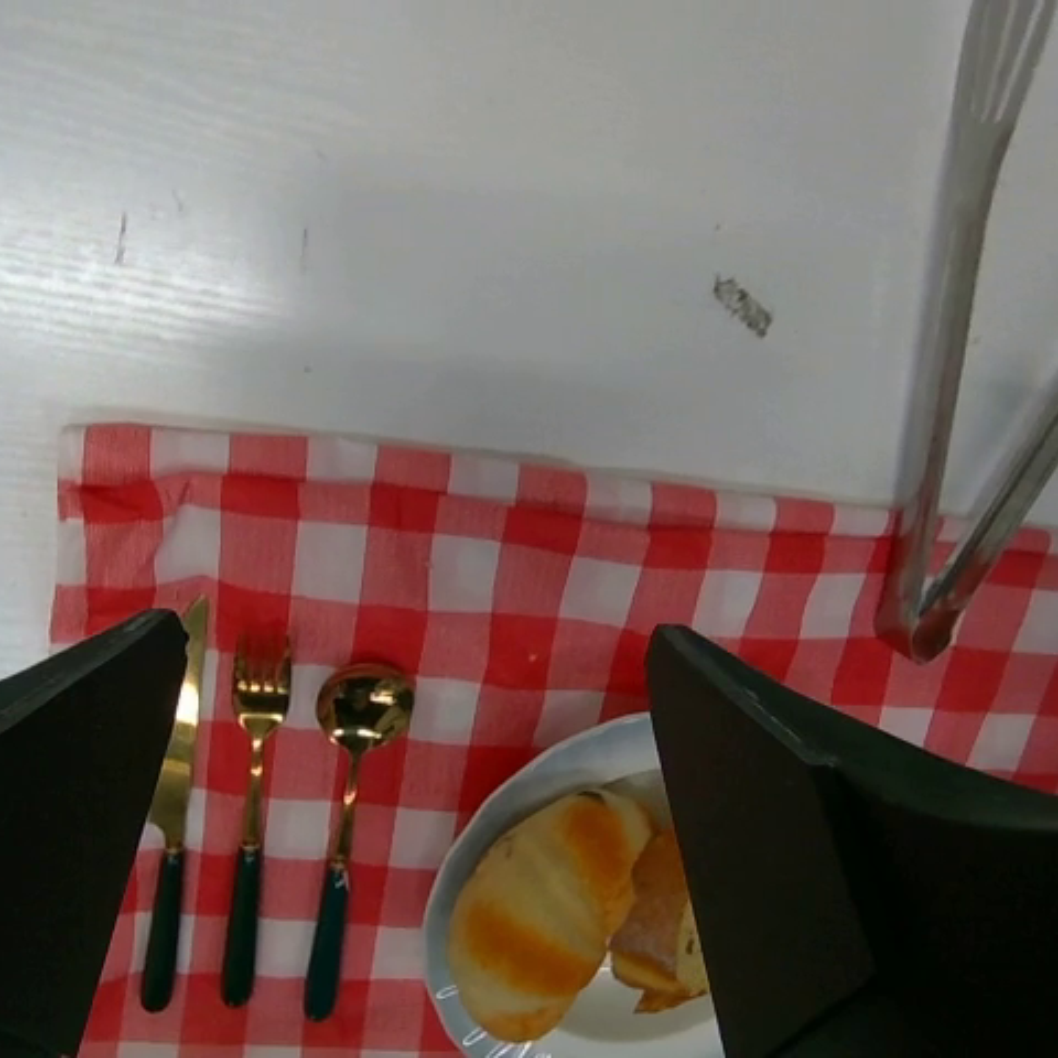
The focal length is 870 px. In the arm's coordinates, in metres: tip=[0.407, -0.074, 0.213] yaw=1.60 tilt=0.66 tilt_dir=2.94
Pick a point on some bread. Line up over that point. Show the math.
Bread: at (545, 898)
Going straight down, the gripper lands at: (344, 460)
Error right in the image: about 0.066 m
Error up in the image: about -0.150 m
Image right, in the arm's axes = (cos(yaw), sin(yaw)) = (cos(1.60), sin(1.60)) = (-0.029, 1.000)
Image up, in the arm's axes = (-sin(yaw), cos(yaw)) = (-1.000, -0.029)
Move = error right * image right + error up * image up = 0.066 * (-0.029, 1.000) + (-0.150) * (-1.000, -0.029) = (0.148, 0.070) m
New position = tip + move = (0.407, -0.074) + (0.148, 0.070) = (0.555, -0.004) m
Length of the move = sqrt(0.148^2 + 0.070^2) = 0.164 m
Lined up already (within 0.02 m)? 0.164 >= 0.02, so no
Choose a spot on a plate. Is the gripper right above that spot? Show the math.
Plate: at (613, 754)
Going straight down, the gripper lands at: (344, 460)
Error right in the image: about 0.106 m
Error up in the image: about -0.118 m
Image right, in the arm's axes = (cos(yaw), sin(yaw)) = (cos(1.60), sin(1.60)) = (-0.029, 1.000)
Image up, in the arm's axes = (-sin(yaw), cos(yaw)) = (-1.000, -0.029)
Move = error right * image right + error up * image up = 0.106 * (-0.029, 1.000) + (-0.118) * (-1.000, -0.029) = (0.115, 0.109) m
New position = tip + move = (0.407, -0.074) + (0.115, 0.109) = (0.522, 0.035) m
Length of the move = sqrt(0.115^2 + 0.109^2) = 0.158 m
Lined up (within 0.02 m)? 0.158 >= 0.02, so no
